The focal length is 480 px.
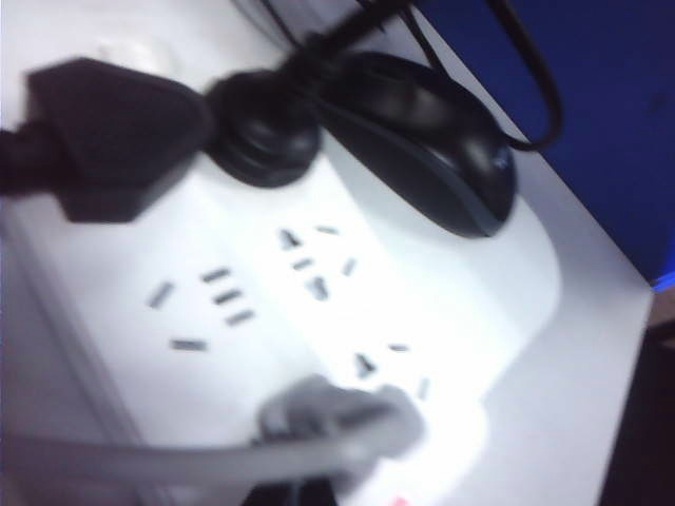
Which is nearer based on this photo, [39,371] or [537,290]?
[39,371]

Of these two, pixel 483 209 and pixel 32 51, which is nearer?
pixel 32 51

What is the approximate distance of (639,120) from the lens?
36.0 centimetres

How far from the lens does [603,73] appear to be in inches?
14.22

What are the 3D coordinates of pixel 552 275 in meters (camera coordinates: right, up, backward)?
(0.110, -0.011, -0.256)

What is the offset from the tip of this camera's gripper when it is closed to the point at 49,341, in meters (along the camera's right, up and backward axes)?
(-0.059, 0.018, -0.015)

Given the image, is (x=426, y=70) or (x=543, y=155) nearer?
(x=426, y=70)

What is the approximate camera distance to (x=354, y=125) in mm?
191

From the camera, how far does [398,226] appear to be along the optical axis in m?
0.202

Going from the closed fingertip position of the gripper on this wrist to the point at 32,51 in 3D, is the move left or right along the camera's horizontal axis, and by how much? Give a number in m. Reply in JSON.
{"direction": "left", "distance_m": 0.084}

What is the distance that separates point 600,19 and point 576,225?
154 mm

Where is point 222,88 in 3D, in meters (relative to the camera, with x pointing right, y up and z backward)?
(-0.038, 0.050, -0.145)

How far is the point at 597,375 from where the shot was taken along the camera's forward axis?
32.1 cm

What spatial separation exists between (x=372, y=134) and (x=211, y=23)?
79 millimetres

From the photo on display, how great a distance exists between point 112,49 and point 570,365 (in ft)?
1.000

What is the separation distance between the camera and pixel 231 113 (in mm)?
141

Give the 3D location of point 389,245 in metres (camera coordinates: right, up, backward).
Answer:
(0.018, 0.004, -0.195)

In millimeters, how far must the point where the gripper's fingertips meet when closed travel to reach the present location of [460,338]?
115

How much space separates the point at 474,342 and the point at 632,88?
0.271 m

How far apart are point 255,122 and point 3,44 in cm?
7.6

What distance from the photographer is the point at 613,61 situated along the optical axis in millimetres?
354

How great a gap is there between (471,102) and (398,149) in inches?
1.73

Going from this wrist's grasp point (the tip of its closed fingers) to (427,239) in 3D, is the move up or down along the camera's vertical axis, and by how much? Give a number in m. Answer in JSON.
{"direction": "up", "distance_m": 0.044}

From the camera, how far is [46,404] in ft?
0.346

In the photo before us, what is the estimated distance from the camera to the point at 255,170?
0.147 metres

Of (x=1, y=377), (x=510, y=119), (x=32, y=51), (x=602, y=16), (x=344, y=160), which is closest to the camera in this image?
(x=1, y=377)

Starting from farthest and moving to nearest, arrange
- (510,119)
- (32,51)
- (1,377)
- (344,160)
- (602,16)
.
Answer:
(510,119), (602,16), (344,160), (32,51), (1,377)
